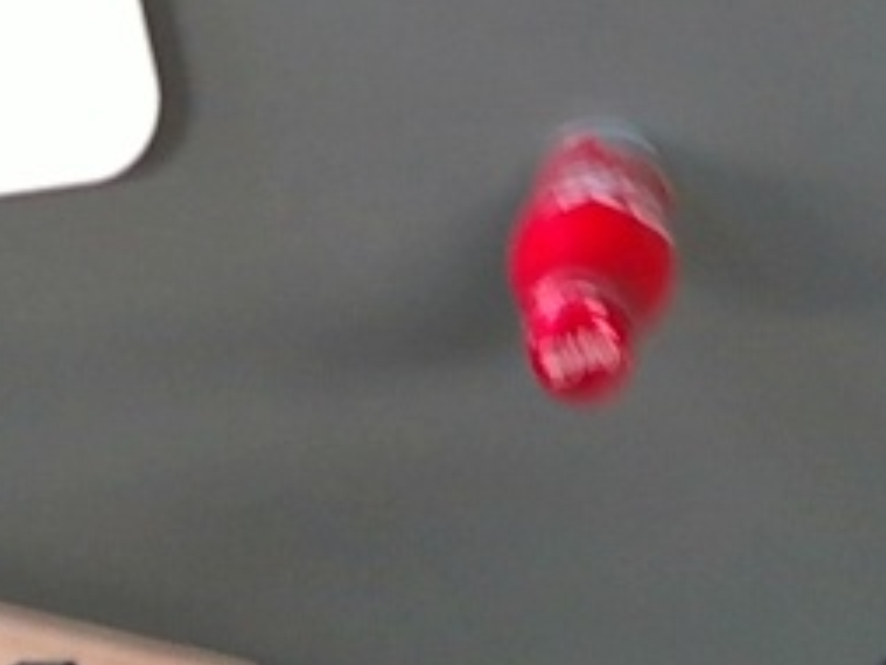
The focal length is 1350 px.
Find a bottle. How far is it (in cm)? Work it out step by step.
Location: (593, 253)
Edge pixels: (509, 264), (674, 264)
Apparent size = 674 - 509 = 165 px
True size: about 5.0 cm
Distance from the camera = focal length * true size / apparent size = 1350 * 5.0 / 165 = 40.9 cm
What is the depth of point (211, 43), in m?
0.512
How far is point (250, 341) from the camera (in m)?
0.541
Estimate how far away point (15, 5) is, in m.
0.508
